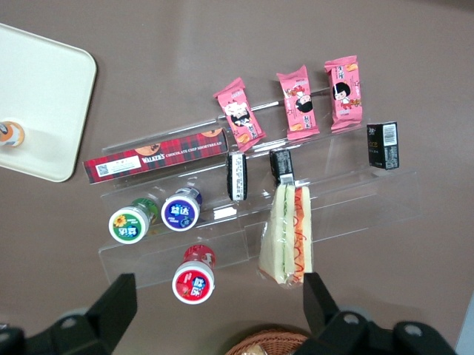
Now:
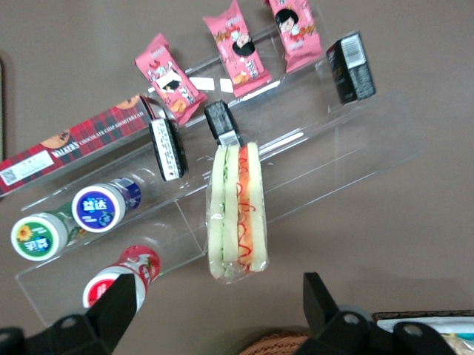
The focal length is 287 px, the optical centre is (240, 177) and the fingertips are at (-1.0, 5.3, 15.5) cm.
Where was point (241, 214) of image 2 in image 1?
[296, 240]
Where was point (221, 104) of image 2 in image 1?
[287, 152]
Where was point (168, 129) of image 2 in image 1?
[243, 162]
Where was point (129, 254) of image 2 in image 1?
[197, 251]
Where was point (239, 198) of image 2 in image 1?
[295, 228]
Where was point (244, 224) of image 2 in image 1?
[299, 249]
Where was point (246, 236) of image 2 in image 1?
[301, 257]
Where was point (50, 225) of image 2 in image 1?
[141, 218]
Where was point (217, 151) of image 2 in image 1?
[278, 188]
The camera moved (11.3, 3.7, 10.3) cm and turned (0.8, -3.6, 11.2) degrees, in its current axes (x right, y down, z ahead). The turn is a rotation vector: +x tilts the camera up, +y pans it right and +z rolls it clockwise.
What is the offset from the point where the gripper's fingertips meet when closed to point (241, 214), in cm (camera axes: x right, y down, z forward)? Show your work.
In image 1: (296, 240)
Lens distortion: small
With the camera's turn undone = (296, 240) rotated by (-0.8, 3.6, -11.2) degrees = (327, 231)
Parallax in x = 327 - 241 = 86 px
Pixels from centre = 327 - 240 = 87 px
Depth = (focal length * move right - pixels from centre * move ahead) / parallax = (287 * 11.3 - 87 * 10.3) / 86 = (3243.1 - 896.1) / 86 = 2347 / 86 = 27.3 cm
Right of the camera = (x - centre x) * depth / focal length = (241 - 240) * 27.3 / 287 = 0.1 cm
Down from the camera = (y - centre y) * depth / focal length = (214 - 177) * 27.3 / 287 = 3.5 cm
From the fingertips = (right, down, depth) - fingertips = (0.1, 3.5, 27.3) - (-1.0, 5.3, 15.5) = (1.1, -1.8, 11.8) cm
Between the fingers? no
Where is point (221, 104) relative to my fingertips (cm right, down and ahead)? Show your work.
In image 1: (287, 152)
Lens distortion: small
With the camera's turn undone = (287, 152) rotated by (-0.8, 3.6, -11.2) degrees = (300, 145)
Parallax in x = 300 - 221 = 79 px
Pixels from centre = 300 - 240 = 60 px
Depth = (focal length * move right - pixels from centre * move ahead) / parallax = (287 * 11.3 - 60 * 10.3) / 79 = (3243.1 - 618) / 79 = 2625.1 / 79 = 33.2 cm
Right of the camera = (x - centre x) * depth / focal length = (221 - 240) * 33.2 / 287 = -2.2 cm
Down from the camera = (y - centre y) * depth / focal length = (104 - 177) * 33.2 / 287 = -8.4 cm
From the fingertips = (right, down, depth) - fingertips = (-2.2, -8.4, 33.2) - (-1.0, 5.3, 15.5) = (-1.2, -13.7, 17.7) cm
Between the fingers? no
